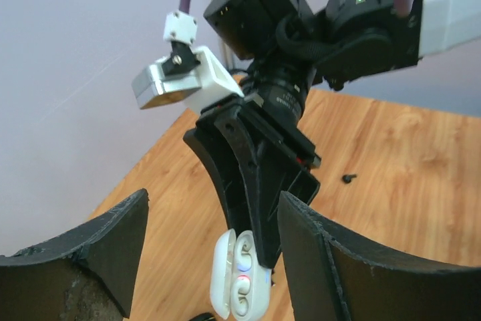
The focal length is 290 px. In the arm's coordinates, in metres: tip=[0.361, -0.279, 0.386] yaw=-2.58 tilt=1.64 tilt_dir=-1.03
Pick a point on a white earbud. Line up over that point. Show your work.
White earbud: at (240, 287)
Spot straight below the gripper: (240, 271)
Error right in the picture ~ -0.001 m
Error up in the picture ~ -0.010 m
Picture right, in the arm's axes = (cos(yaw), sin(yaw)) = (cos(-2.58), sin(-2.58)) = (-0.846, -0.533)
Picture up, in the arm's axes = (-sin(yaw), cos(yaw)) = (0.533, -0.846)
Move = error right * picture right + error up * picture up = -0.001 * (-0.846, -0.533) + (-0.010) * (0.533, -0.846) = (-0.004, 0.009) m
Target = tip + move = (0.361, -0.279) + (-0.004, 0.009) = (0.357, -0.270) m
Length of the move = sqrt((-0.004)**2 + 0.009**2) = 0.010 m
Lined up before the move (within 0.02 m)? 0.010 < 0.02, so yes
